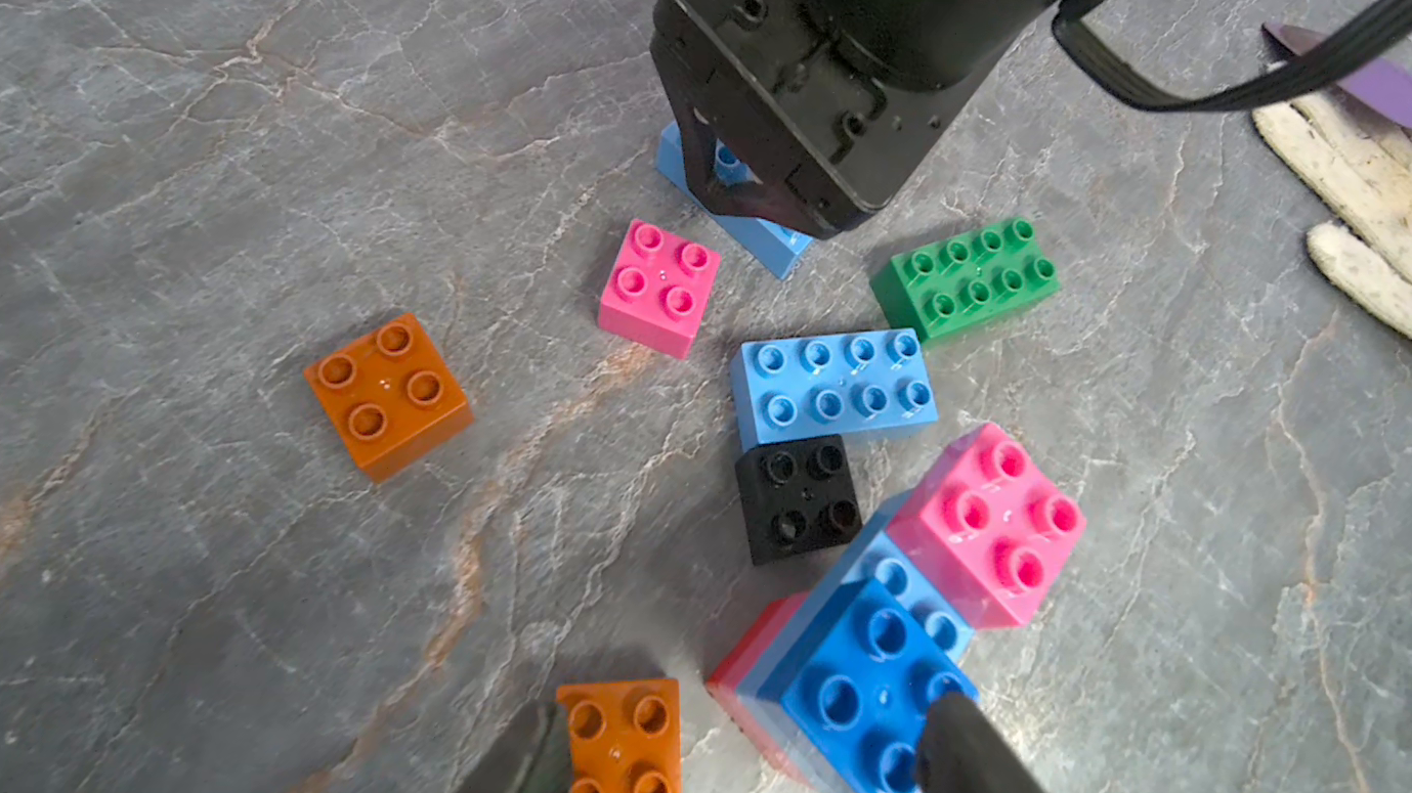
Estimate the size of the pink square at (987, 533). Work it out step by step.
Real size ≈ 3.5 cm
Edge pixels: (934, 584), (1046, 479)
Size in the image = √((1046 − 934)² + (584 − 479)²) = 154 px
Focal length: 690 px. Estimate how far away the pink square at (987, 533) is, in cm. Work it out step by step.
Distance = focal length × real size ÷ size in the image = 690 × 3.5 ÷ 154 = 15.7 cm
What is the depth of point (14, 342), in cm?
19.1
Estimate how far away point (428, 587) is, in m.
0.195
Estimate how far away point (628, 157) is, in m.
0.261
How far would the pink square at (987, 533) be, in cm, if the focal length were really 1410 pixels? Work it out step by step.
Distance = focal length × real size ÷ size in the image = 1410 × 3.5 ÷ 154 = 32.0 cm
